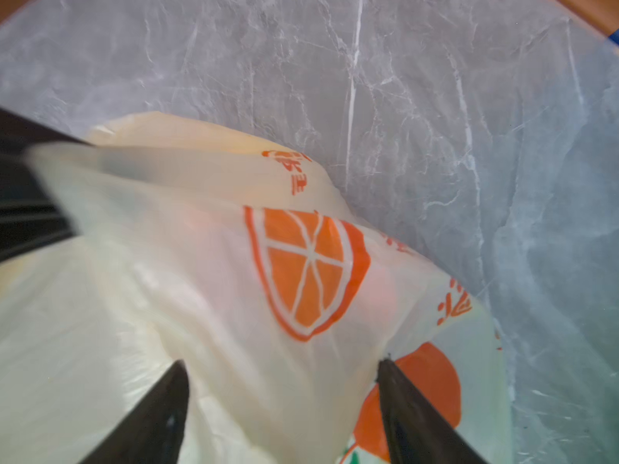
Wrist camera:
**Question:** How far off is the spot at x=421, y=421 from the spot at x=369, y=72 (cm)? No need to be exact.
**Answer:** around 33 centimetres

**Question:** Distance of the spot at x=361, y=73 from the lens (cm)? No need to be exact.
**Answer:** around 31 centimetres

**Question:** How far is the spot at x=213, y=54 from me, looking through this camera (cm)? No need to be exact.
**Answer:** around 32 centimetres

**Question:** Find the depth of the spot at x=394, y=221. In cm, please. No need to be exact.
**Answer:** around 28 centimetres

